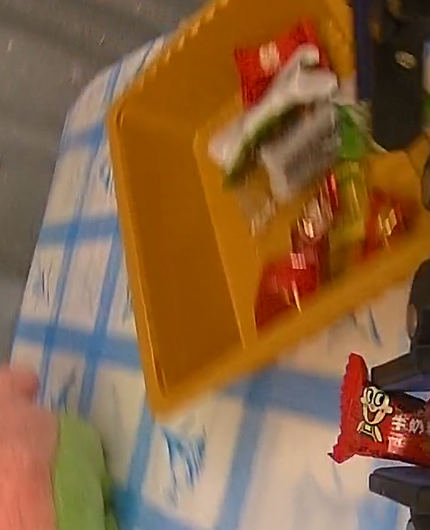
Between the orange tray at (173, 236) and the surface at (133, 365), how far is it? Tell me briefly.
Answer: Around 131 mm, point to point.
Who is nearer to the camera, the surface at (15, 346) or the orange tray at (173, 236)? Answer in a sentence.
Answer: The orange tray at (173, 236) is closer.
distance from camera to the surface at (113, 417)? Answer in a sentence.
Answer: Its depth is about 508 mm.
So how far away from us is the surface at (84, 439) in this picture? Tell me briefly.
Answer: Around 473 mm.
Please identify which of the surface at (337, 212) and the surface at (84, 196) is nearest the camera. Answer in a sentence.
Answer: The surface at (337, 212) is closer to the camera.
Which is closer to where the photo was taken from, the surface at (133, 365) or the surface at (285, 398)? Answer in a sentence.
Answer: That would be the surface at (285, 398).
